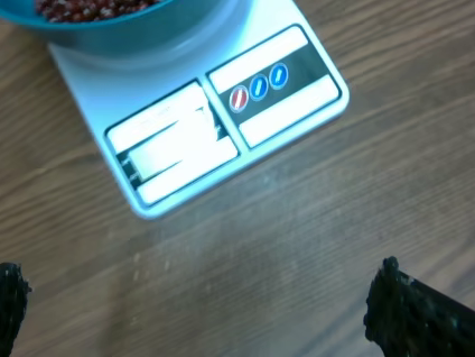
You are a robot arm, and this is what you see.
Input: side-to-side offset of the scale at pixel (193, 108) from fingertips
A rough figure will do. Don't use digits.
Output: left: six millimetres
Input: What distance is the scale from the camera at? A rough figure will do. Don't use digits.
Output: two hundred twenty-six millimetres
